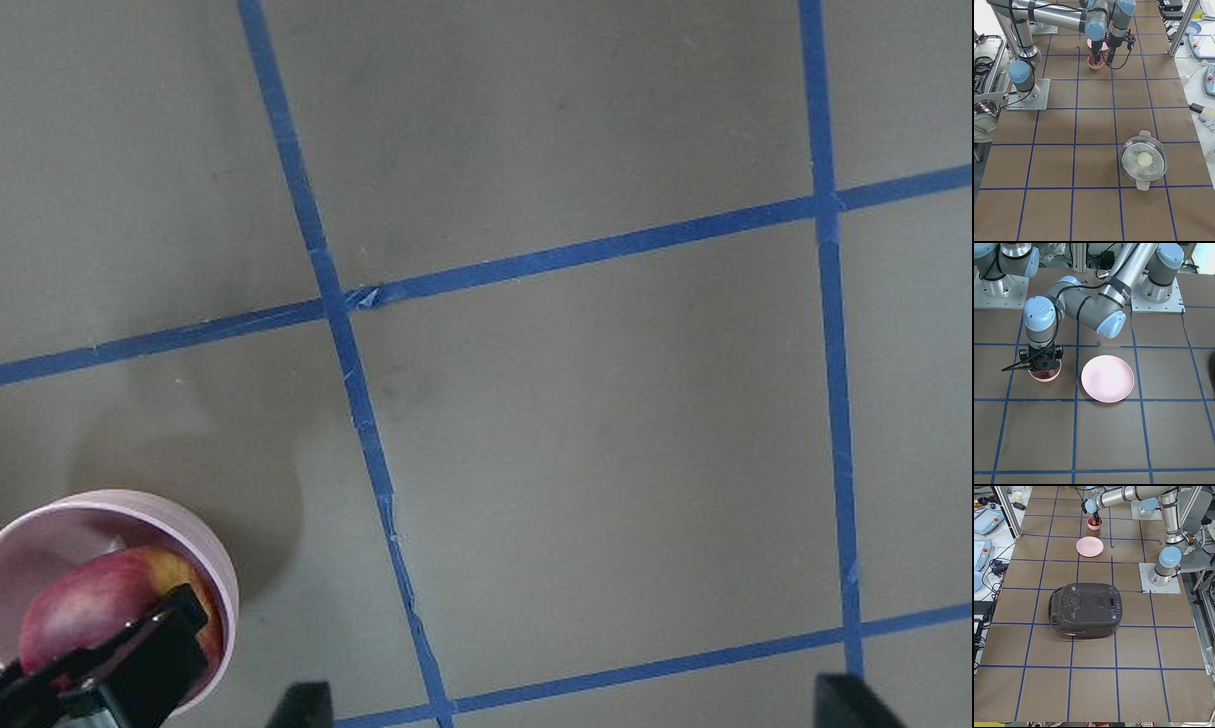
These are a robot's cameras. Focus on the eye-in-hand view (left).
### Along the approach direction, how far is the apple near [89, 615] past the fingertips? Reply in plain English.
That'd be 165 mm.

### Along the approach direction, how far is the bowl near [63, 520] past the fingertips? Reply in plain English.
That'd be 204 mm.

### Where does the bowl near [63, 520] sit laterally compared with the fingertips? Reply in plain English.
221 mm to the left, more or less.

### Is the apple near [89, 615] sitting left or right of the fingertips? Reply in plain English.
Left.

